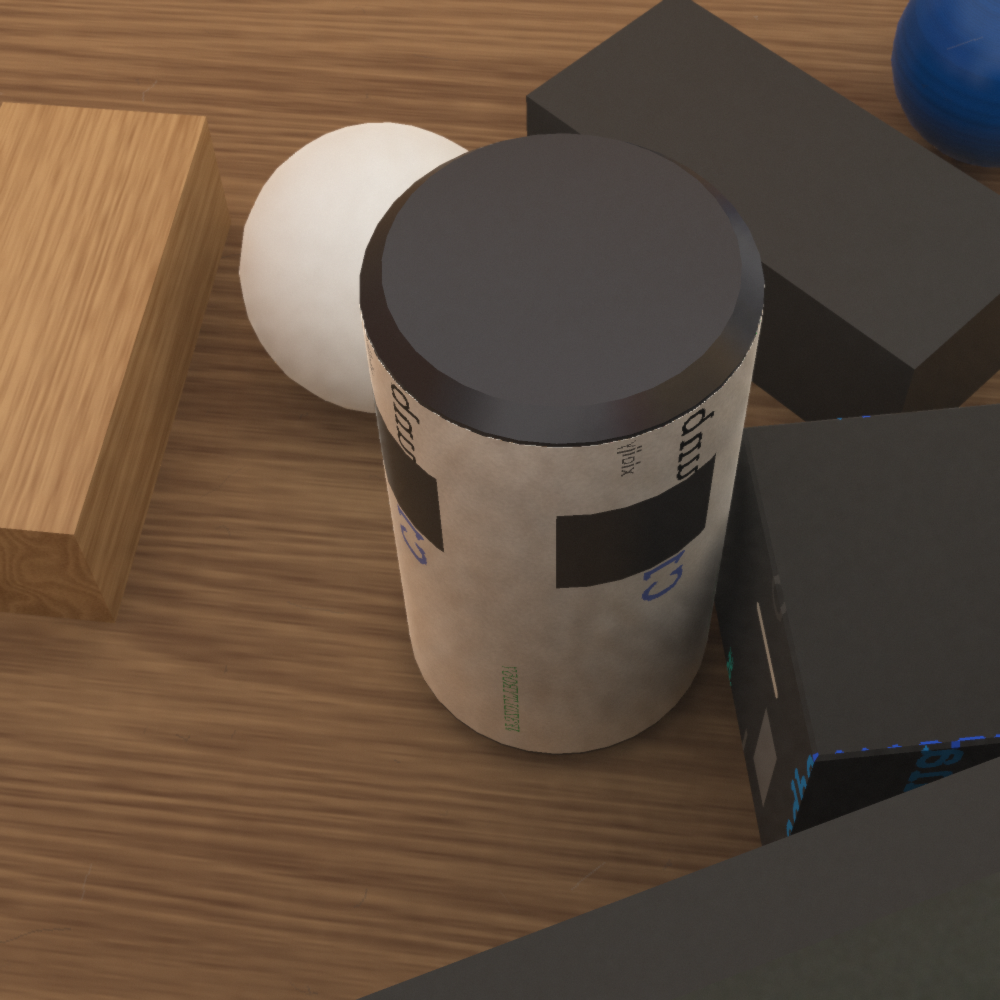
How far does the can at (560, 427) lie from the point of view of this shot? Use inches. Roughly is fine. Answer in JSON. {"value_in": 10}
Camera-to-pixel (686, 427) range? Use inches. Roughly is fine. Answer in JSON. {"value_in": 10}
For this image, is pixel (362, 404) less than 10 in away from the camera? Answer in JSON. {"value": false}
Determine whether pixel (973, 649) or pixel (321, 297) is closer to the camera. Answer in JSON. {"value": "pixel (973, 649)"}
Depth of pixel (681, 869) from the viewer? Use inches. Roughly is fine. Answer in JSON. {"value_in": 13}
